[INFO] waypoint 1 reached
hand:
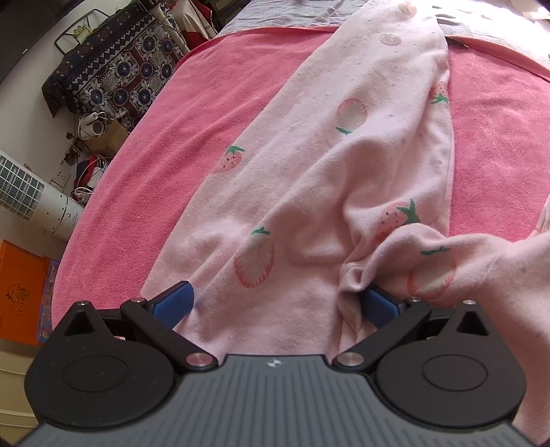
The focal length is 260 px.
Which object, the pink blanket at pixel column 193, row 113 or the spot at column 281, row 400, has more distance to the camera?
the pink blanket at pixel column 193, row 113

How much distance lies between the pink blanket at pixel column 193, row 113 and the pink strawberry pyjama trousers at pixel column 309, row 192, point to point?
~0.181 meters

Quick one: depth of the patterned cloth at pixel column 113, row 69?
~0.846 meters

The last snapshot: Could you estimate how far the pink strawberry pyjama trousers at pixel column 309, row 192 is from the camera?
~0.147 meters

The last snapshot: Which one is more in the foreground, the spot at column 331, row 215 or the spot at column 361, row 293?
the spot at column 361, row 293

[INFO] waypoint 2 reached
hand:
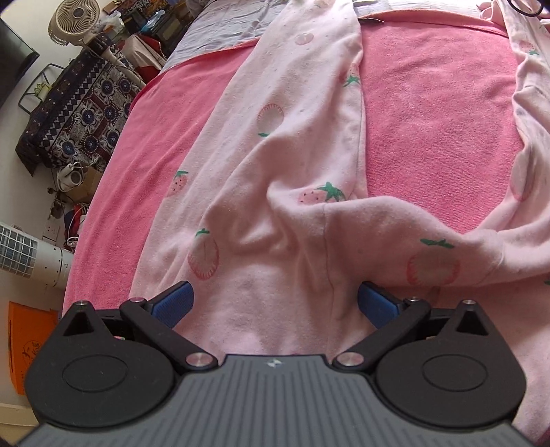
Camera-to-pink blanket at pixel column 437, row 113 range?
~0.175 meters

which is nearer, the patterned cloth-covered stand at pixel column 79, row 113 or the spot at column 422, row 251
the spot at column 422, row 251

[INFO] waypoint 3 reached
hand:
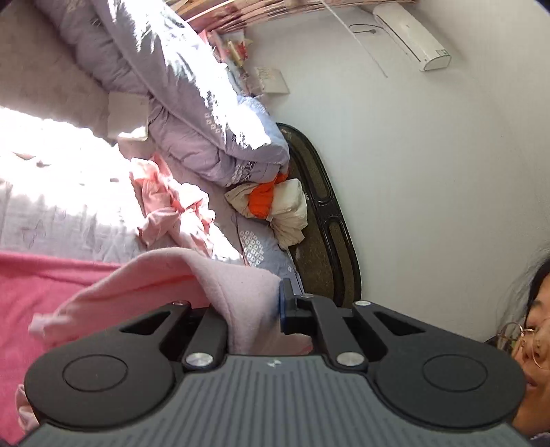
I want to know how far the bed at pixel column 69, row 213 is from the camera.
~0.382 meters

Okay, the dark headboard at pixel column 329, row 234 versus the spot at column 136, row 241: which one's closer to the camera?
the spot at column 136, row 241

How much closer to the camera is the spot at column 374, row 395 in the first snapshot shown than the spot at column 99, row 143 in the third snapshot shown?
0.461 meters

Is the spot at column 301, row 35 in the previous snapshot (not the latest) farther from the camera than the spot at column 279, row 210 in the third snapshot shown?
nope

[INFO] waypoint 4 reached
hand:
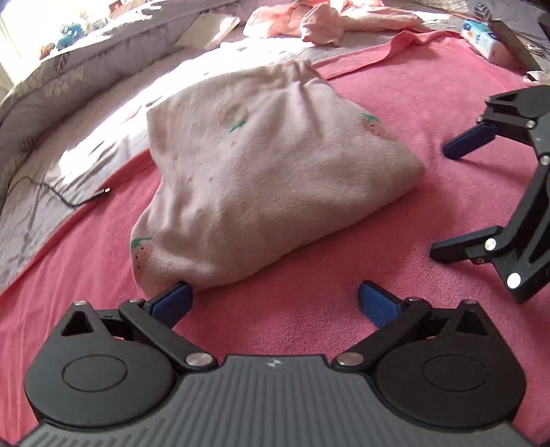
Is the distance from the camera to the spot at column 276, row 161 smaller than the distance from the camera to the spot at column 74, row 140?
yep

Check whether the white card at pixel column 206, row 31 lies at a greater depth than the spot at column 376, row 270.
yep

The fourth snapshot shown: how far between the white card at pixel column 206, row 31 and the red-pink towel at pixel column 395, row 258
~0.726 meters

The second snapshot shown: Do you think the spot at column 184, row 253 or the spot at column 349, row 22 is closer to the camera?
the spot at column 184, row 253

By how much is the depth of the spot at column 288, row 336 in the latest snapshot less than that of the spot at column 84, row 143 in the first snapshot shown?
0.794 meters

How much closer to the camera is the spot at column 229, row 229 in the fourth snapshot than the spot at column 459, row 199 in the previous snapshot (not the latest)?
1.119 meters

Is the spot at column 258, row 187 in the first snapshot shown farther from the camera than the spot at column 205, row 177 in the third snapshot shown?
nope

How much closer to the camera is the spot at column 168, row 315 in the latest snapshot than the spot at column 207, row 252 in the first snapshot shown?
0.061 meters

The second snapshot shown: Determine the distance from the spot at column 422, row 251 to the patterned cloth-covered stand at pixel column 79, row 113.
~1.381 meters

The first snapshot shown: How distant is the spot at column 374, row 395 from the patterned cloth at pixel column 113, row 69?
~1.340 meters

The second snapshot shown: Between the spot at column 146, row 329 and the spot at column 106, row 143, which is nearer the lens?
the spot at column 146, row 329

